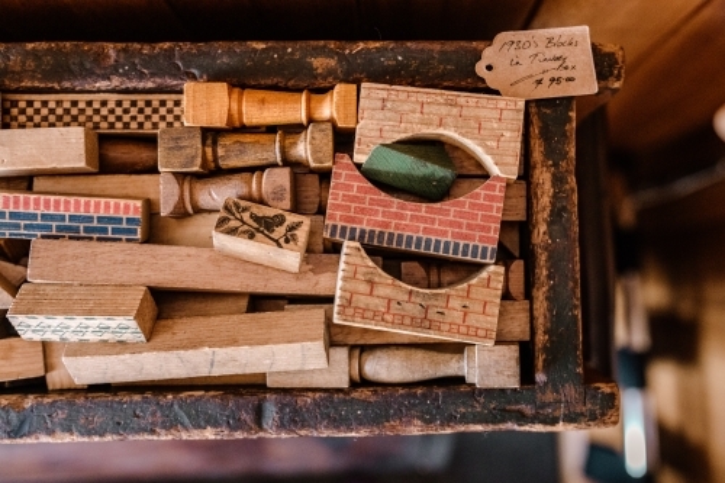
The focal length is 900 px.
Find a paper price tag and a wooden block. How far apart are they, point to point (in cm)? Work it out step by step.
Paper price tag: pixel (540, 63), depth ~ 37.7 cm
Wooden block: pixel (173, 269), depth ~ 37.1 cm
Offset in the image plane ~ 17.6 cm
Depth offset = 37.7 - 37.1 = 0.6 cm
Straight-line distance = sqrt(offset in the image plane**2 + depth offset**2) = sqrt(17.6**2 + 0.6**2) = 17.6 cm
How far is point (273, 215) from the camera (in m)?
0.366
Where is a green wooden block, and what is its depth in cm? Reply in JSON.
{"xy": [412, 168], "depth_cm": 37.1}
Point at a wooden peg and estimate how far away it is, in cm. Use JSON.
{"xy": [244, 150], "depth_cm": 37.5}
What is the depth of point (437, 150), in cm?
37.9
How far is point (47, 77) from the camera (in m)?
0.379
